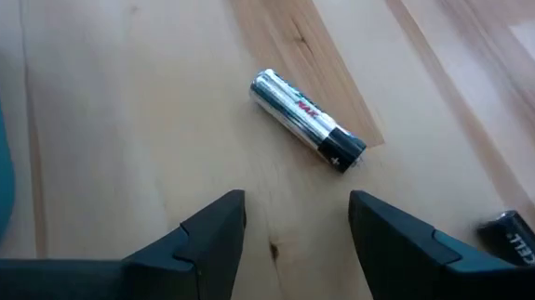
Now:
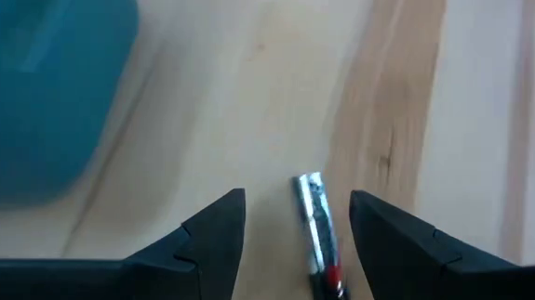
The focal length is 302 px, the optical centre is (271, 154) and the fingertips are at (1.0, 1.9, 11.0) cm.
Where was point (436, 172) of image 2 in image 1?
[341, 26]
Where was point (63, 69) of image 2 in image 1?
out of view
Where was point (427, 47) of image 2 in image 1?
out of view
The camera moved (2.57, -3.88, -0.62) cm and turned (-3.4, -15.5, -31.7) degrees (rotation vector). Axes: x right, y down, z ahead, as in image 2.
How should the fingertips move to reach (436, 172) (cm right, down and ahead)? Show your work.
In image 1: (341, 26)
Lens distortion: small
Without the rotation = (341, 26) rotated by (3.4, 15.5, 31.7) degrees = (510, 76)
Shift in y = 76 - 172 = -96 px
Pixels from centre = 76 - 154 = -78 px
Depth = (focal length * move down - pixels from centre * move ahead) / shift = (302 * (-3.88) - (-78) * (-0.62)) / (-96) = (-1171.76 - 48.36) / (-96) = -1220.12 / (-96) = 12.7 cm
Right of the camera = (x - centre x) * depth / focal length = (436 - 271) * 12.7 / 302 = 6.9 cm
Down from the camera = (y - centre y) * depth / focal length = (172 - 154) * 12.7 / 302 = 0.8 cm
Offset = (right, down, depth) - fingertips = (6.9, 0.8, 12.7) - (1.0, 1.9, 11.0) = (5.9, -1.1, 1.7) cm
Between the fingers? no
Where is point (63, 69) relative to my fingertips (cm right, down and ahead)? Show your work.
In image 1: out of view, so can't triangulate
Depth: about 10.0 cm
Right of the camera = (x - centre x) * depth / focal length = (63 - 271) * 10.0 / 302 = -6.9 cm
Down from the camera = (y - centre y) * depth / focal length = (69 - 154) * 10.0 / 302 = -2.8 cm
Offset = (right, down, depth) - fingertips = (-6.9, -2.8, 10.0) - (1.0, 1.9, 11.0) = (-7.9, -4.7, -1.0) cm
Between the fingers? no
